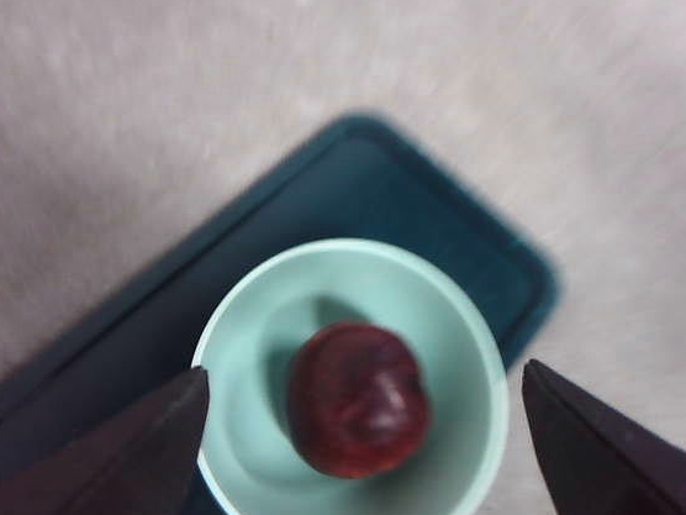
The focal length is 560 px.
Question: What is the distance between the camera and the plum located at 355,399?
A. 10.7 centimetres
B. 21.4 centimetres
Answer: B. 21.4 centimetres

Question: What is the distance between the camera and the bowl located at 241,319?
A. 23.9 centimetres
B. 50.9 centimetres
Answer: A. 23.9 centimetres

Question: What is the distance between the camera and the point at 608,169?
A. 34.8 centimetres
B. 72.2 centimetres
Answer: A. 34.8 centimetres

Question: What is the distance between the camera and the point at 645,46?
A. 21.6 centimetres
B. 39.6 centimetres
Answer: B. 39.6 centimetres

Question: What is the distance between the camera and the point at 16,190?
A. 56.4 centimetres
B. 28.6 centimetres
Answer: B. 28.6 centimetres

